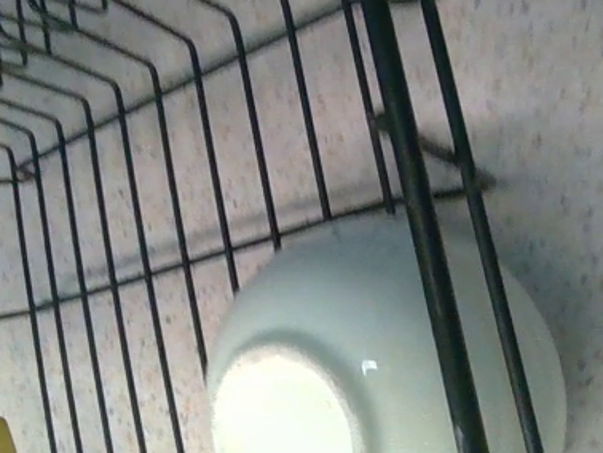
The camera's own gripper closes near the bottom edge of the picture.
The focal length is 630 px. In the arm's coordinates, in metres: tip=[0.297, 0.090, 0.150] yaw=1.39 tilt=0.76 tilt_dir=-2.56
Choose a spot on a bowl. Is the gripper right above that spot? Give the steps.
Bowl: at (385, 417)
Spot straight below the gripper: (480, 372)
Error right in the image ~ -0.019 m
Error up in the image ~ -0.009 m
Image right, in the arm's axes = (cos(yaw), sin(yaw)) = (cos(1.39), sin(1.39)) = (0.180, 0.984)
Image up, in the arm's axes = (-sin(yaw), cos(yaw)) = (-0.984, 0.180)
Move = error right * image right + error up * image up = -0.019 * (0.180, 0.984) + (-0.009) * (-0.984, 0.180) = (0.005, -0.020) m
Goal = tip + move = (0.297, 0.090) + (0.005, -0.020) = (0.302, 0.070) m
Distance to move = sqrt(0.005**2 + (-0.020)**2) = 0.021 m
Lined up (within 0.02 m)? 0.021 >= 0.02, so no
